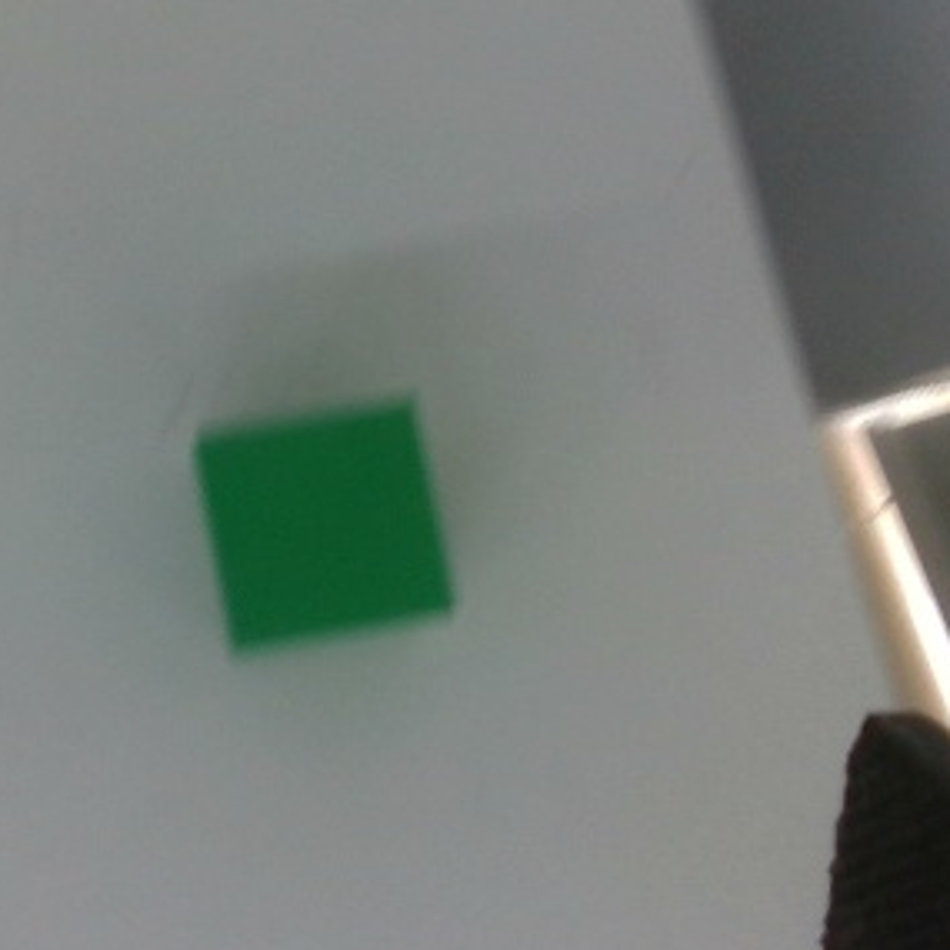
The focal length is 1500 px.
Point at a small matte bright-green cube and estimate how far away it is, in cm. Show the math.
Position in the image: (318, 495)
Opposite edges: (210, 542), (430, 500)
Apparent size = sqrt((430 - 210)^2 + (542 - 500)^2) = 224 px
Real size: about 4.7 cm
Depth = focal length * real size / apparent size = 1500 * 4.7 / 224 = 31.5 cm
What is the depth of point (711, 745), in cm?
36.6
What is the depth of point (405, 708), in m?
0.363
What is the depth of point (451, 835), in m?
0.359
